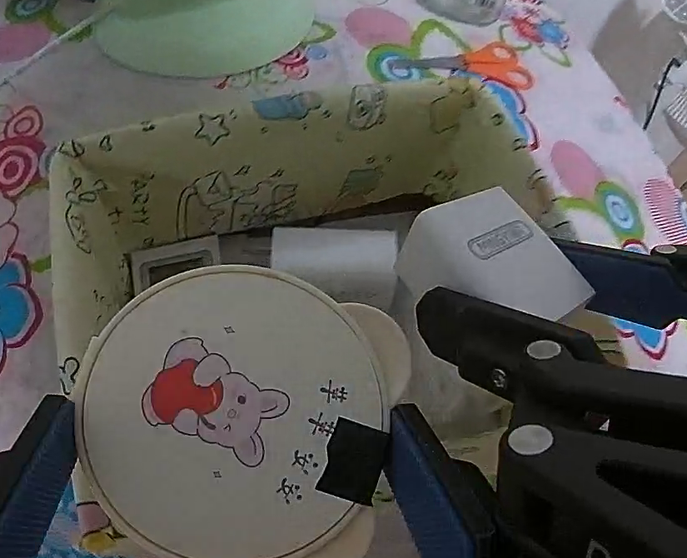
* **range to point <35, 483> (cm):** 7.9
* **farther item, point <253, 539> vs point <27, 33>:** point <27, 33>
* **distance from camera to point <530, 156> (cm):** 21.1
* **point <251, 111> to point <253, 539> straight line (cm):** 15.6
* **closer: point <251, 111> or point <202, 302>:** point <202, 302>
